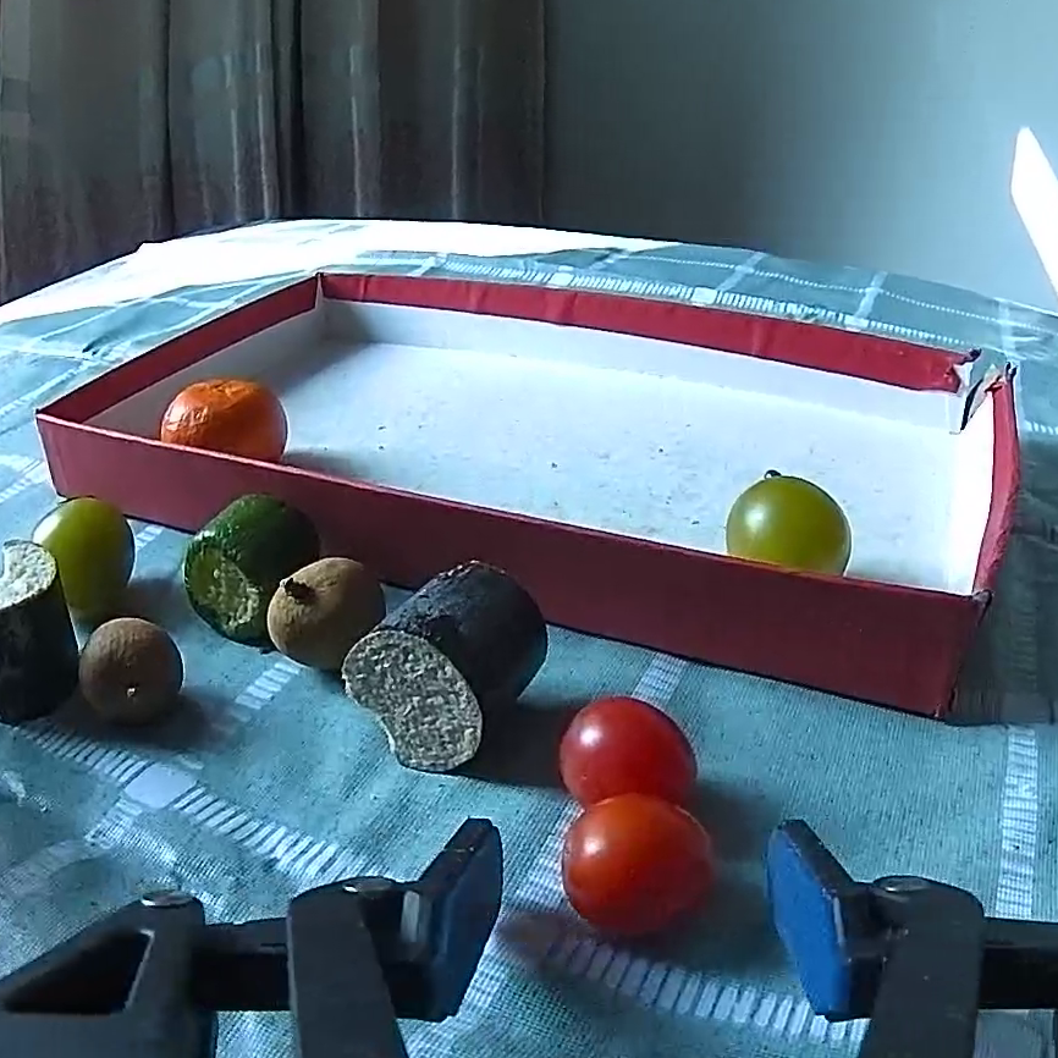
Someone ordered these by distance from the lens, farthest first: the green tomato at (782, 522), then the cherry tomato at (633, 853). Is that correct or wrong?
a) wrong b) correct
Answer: b)
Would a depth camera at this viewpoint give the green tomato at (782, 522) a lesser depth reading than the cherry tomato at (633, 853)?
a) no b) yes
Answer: a)
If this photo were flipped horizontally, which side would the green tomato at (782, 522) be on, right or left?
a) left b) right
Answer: a)
